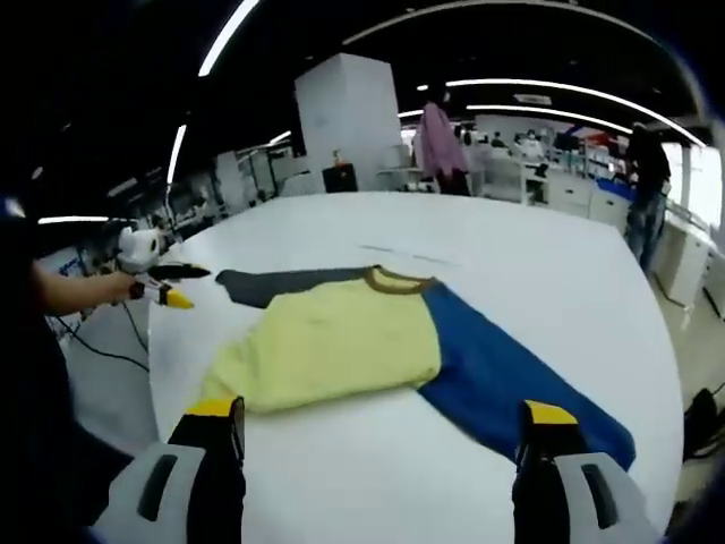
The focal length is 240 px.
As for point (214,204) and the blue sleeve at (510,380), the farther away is point (214,204).
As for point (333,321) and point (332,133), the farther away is point (332,133).
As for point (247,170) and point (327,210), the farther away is point (247,170).
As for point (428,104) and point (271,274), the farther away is point (428,104).
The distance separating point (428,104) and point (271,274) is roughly 1.79 meters.
